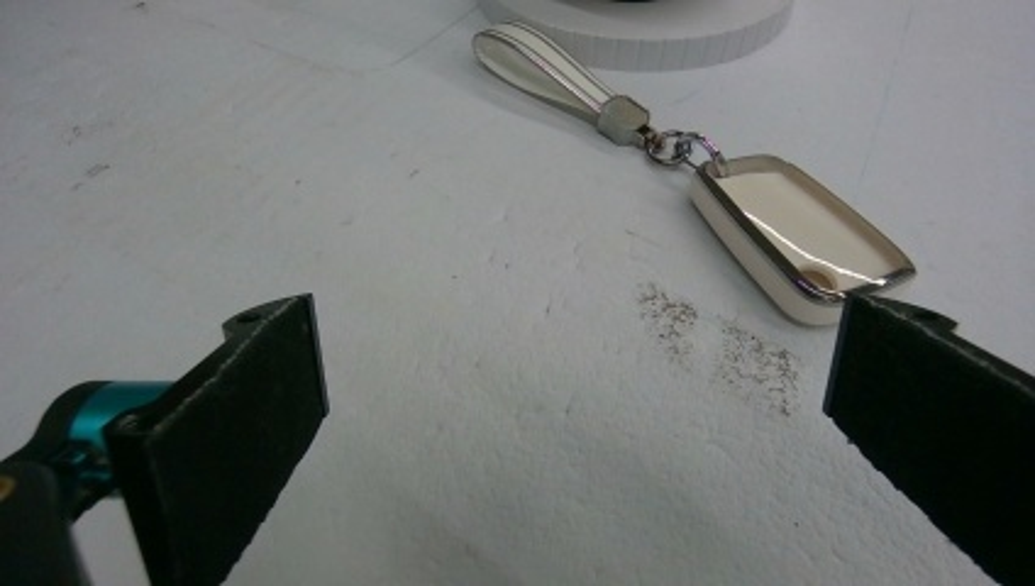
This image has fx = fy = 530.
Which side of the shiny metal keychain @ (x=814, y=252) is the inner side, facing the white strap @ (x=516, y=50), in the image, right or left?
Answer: left
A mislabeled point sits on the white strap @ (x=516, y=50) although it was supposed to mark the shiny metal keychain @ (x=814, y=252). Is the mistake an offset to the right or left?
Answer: left
